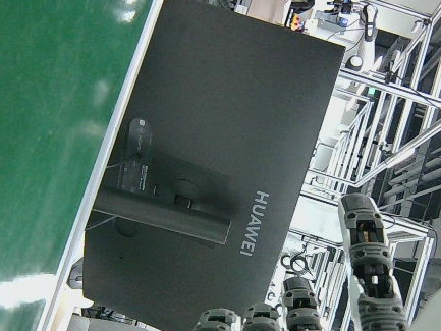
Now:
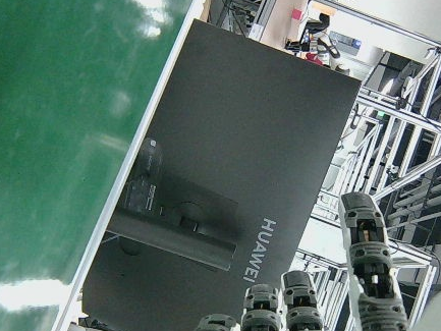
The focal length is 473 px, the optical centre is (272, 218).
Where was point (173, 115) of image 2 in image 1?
[160, 93]
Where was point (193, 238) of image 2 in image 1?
[187, 215]
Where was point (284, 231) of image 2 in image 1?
[278, 203]
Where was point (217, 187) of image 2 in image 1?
[208, 163]
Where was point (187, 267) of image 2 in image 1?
[184, 245]
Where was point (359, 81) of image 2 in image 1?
[343, 48]
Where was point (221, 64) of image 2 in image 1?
[204, 38]
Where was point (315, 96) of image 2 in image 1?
[300, 64]
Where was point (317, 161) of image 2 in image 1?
[306, 130]
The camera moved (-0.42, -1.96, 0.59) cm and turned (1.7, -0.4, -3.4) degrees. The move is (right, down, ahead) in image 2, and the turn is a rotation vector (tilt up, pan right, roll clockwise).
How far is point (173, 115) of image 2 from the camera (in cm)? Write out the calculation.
In image 1: (160, 93)
Lens distortion: small
Corrected for the turn = (160, 93) rotated by (-1.7, 0.4, 3.4) degrees = (171, 102)
Disparity in y = 102 - 115 = -13 px
Pixels from centre = 102 - 218 = -116 px
Depth = (focal length × move down - pixels from centre × move ahead) / disparity = (473 × (-1.96) - (-116) × 0.59) / (-13) = (-927.08 - (-68.44)) / (-13) = -858.64 / (-13) = 66.0 cm
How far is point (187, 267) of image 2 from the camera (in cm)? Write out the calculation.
In image 1: (184, 245)
Lens distortion: small
Corrected for the turn = (184, 245) rotated by (-1.7, 0.4, 3.4) degrees = (185, 254)
Disparity in y = 254 - 267 = -13 px
Pixels from centre = 254 - 218 = 36 px
Depth = (focal length × move down - pixels from centre × move ahead) / disparity = (473 × (-1.96) - 36 × 0.59) / (-13) = (-927.08 - 21.24) / (-13) = -948.32 / (-13) = 72.9 cm
